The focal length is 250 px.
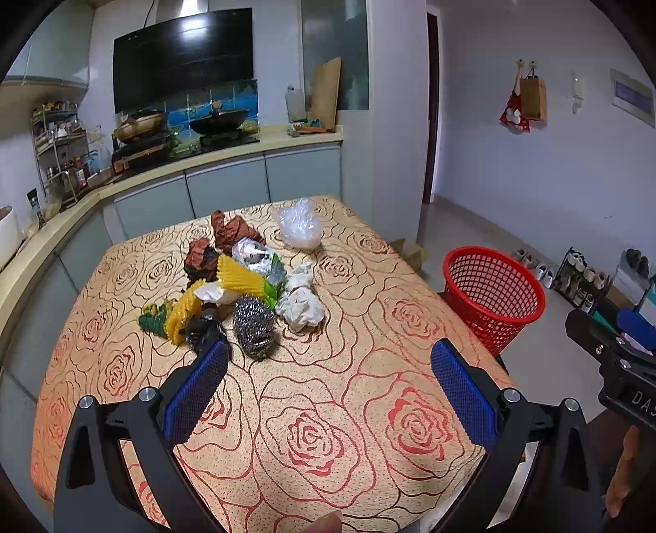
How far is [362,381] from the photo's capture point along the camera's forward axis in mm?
237

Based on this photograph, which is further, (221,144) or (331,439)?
(221,144)

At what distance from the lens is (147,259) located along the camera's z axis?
0.437 metres

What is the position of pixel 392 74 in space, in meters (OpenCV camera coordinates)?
(0.260, -0.795, 0.759)

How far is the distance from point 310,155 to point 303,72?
2.497ft

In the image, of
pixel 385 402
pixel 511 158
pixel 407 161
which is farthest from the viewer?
pixel 511 158

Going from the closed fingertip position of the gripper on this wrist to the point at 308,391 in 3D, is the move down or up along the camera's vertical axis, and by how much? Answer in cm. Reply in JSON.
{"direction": "down", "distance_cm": 8.3}

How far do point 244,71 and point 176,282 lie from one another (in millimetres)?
1384

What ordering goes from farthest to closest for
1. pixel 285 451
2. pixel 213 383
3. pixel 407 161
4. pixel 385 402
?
pixel 407 161
pixel 385 402
pixel 285 451
pixel 213 383

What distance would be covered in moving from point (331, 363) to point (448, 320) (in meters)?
0.161

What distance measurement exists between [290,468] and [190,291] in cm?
22.5

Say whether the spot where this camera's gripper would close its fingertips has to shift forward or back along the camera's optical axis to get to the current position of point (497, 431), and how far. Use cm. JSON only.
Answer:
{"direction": "back", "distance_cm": 8.0}

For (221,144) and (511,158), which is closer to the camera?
(221,144)

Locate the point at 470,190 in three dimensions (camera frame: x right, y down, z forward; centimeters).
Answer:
(131.4, -76.2, 198.4)

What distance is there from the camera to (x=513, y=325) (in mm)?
291

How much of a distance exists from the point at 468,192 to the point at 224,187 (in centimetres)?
206.3

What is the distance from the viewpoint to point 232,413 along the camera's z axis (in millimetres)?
207

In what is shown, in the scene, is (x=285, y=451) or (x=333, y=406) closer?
(x=285, y=451)

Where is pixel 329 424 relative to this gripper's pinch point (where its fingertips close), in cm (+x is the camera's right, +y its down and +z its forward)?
(0.2, 10.4, 7.1)

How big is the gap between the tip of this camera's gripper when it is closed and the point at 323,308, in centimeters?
19.4

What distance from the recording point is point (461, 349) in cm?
25.7

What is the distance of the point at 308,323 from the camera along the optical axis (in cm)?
28.4

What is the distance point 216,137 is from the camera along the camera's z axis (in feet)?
3.574

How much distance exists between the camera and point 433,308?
0.312 m

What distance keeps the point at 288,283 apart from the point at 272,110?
1511mm

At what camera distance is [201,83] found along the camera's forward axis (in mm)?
1002

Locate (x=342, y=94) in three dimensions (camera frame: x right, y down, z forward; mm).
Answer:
(68, -850, 987)
